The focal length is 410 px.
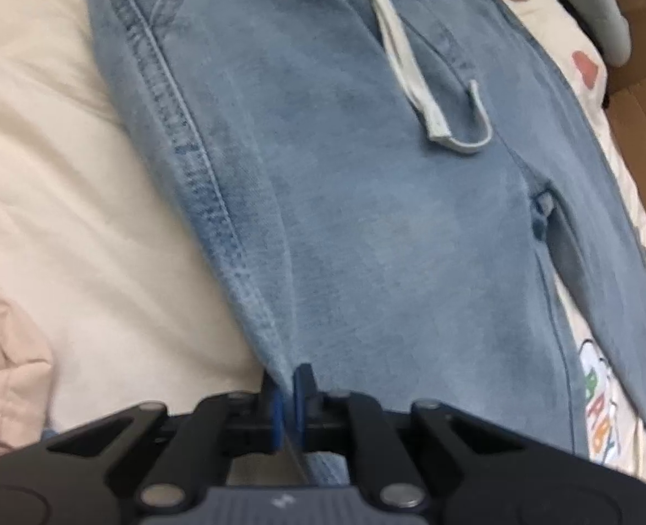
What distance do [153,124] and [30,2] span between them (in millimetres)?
127

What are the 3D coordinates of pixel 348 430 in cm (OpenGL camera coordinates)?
(0.7, -4.0, -9.4)

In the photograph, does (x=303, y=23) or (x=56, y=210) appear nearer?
(x=56, y=210)

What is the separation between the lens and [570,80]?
447mm

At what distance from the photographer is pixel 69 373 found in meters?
0.134

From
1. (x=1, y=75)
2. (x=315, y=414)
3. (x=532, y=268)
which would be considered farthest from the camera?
(x=532, y=268)

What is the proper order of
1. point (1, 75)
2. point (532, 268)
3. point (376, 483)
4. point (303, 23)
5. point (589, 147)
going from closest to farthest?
point (376, 483) < point (1, 75) < point (303, 23) < point (532, 268) < point (589, 147)

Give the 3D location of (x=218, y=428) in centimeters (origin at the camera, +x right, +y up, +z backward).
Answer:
(-2.3, -3.7, -8.6)

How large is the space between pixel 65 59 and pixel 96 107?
37mm

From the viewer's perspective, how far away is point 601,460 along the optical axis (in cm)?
32.9

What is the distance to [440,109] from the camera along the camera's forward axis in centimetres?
27.3

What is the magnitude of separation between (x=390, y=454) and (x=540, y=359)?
0.817 ft

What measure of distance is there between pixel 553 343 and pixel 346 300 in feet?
0.645

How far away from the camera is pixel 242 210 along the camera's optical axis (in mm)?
163

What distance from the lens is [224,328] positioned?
6.73 inches

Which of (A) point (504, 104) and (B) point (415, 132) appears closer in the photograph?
(B) point (415, 132)

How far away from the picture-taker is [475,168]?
273mm

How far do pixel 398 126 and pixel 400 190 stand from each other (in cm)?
4.6

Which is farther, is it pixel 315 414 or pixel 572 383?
pixel 572 383

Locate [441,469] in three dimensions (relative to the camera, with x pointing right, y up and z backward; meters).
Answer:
(0.025, -0.042, -0.076)

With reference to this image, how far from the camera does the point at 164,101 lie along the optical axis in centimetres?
15.2

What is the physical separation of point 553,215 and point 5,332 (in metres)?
0.377

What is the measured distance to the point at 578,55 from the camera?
0.448m
